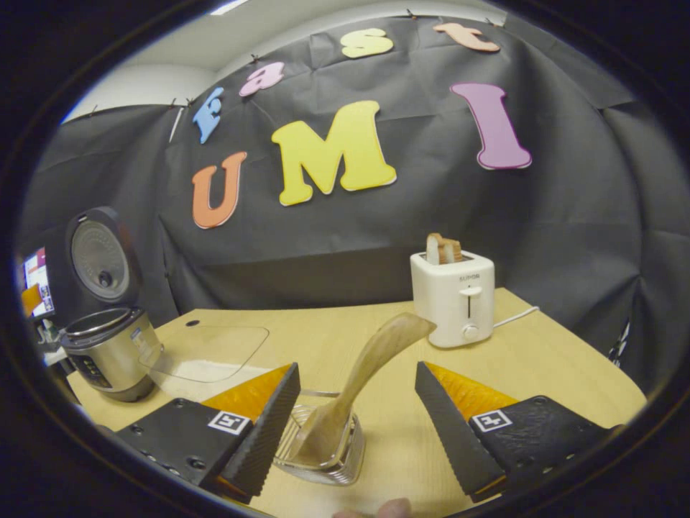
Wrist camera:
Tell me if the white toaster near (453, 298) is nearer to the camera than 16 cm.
no
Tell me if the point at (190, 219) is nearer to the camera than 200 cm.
yes
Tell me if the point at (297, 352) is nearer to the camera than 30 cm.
no
